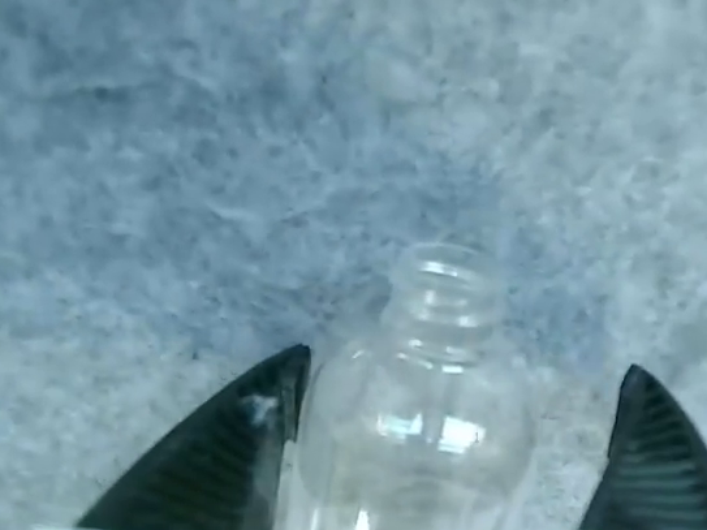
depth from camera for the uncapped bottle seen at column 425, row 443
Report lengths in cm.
About 12.2cm from the camera.
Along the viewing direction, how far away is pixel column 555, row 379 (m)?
Approximately 0.124m.
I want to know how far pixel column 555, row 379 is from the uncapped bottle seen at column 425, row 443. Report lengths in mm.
About 31mm, straight-line.
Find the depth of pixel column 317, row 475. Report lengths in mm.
Depth: 127mm.
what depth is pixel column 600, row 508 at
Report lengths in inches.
Somewhere near 3.2in.
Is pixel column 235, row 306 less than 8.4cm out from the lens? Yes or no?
No
